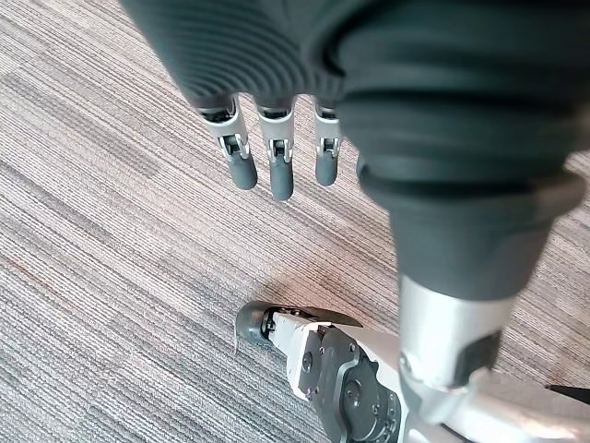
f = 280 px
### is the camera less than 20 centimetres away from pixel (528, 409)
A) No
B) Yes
B

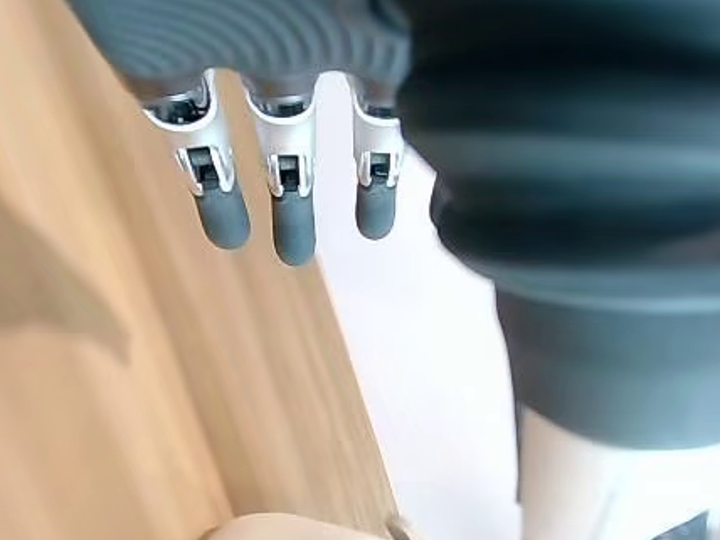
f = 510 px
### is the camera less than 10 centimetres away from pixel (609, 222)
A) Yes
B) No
A

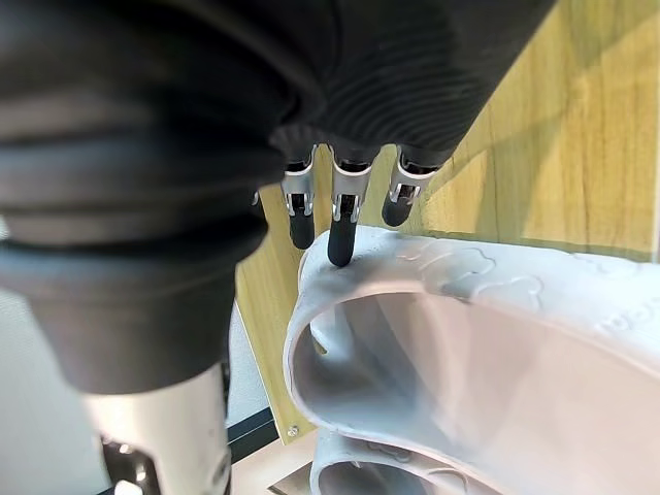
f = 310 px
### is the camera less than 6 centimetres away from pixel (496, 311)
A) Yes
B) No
B

